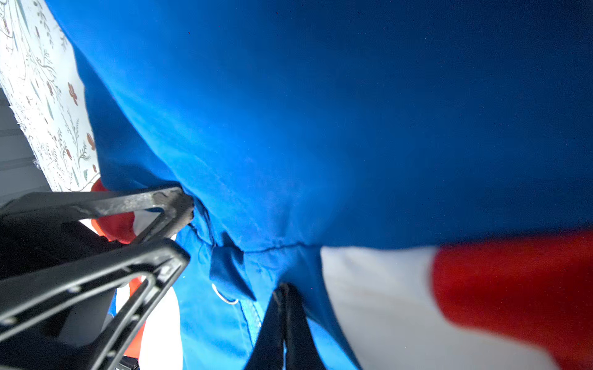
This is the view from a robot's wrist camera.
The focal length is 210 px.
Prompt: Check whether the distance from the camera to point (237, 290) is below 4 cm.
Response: no

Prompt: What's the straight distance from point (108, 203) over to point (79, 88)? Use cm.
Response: 14.4 cm

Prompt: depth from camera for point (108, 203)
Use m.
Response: 0.093 m

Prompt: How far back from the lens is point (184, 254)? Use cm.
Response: 10.8 cm

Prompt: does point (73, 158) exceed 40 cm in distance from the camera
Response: no

